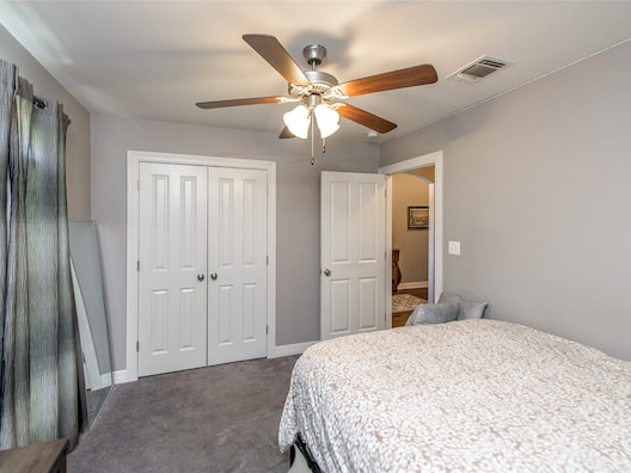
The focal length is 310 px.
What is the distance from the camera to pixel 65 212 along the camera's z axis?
6.13 feet

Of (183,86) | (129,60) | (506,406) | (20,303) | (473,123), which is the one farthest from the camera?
(473,123)

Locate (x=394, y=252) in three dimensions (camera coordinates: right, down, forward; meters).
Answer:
(1.51, 0.31, 6.03)

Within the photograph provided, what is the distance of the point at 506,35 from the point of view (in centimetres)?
170

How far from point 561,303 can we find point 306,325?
7.54ft

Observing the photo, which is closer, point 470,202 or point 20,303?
point 20,303

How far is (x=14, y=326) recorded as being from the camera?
1.39 m

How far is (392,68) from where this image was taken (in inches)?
78.9

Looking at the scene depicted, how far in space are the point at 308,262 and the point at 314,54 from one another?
2.22 metres

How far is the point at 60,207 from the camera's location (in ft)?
5.99

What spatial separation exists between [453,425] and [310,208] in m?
2.68

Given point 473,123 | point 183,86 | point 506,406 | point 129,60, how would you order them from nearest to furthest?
point 506,406 → point 129,60 → point 183,86 → point 473,123

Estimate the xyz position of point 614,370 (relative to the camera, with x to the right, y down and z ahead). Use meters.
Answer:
(1.37, 0.62, 1.48)

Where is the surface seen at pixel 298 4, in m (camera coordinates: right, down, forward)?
(-0.08, -1.06, 1.41)

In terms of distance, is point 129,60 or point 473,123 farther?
point 473,123

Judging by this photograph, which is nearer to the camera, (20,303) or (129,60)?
(20,303)

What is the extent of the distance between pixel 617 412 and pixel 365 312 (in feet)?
8.26

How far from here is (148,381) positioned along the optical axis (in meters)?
2.80

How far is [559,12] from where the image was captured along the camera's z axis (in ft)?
5.00

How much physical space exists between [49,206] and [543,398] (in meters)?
2.60

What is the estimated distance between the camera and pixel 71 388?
187cm

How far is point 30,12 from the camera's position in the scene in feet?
4.75

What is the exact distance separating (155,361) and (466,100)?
3589mm
